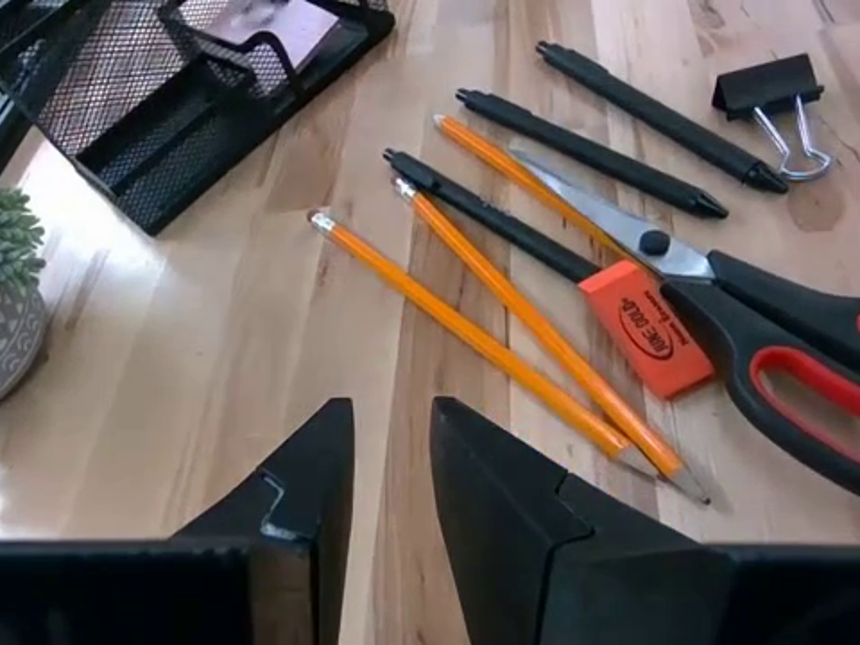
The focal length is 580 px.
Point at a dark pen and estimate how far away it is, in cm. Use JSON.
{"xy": [717, 151], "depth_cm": 23.3}
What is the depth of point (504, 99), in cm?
30.1
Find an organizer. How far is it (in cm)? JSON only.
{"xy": [156, 99], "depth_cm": 34.4}
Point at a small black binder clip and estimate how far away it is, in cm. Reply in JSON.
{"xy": [762, 90], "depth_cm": 23.9}
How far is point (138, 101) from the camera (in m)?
0.343
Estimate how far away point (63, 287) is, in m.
0.330
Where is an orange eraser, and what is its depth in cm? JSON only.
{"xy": [651, 334], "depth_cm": 19.7}
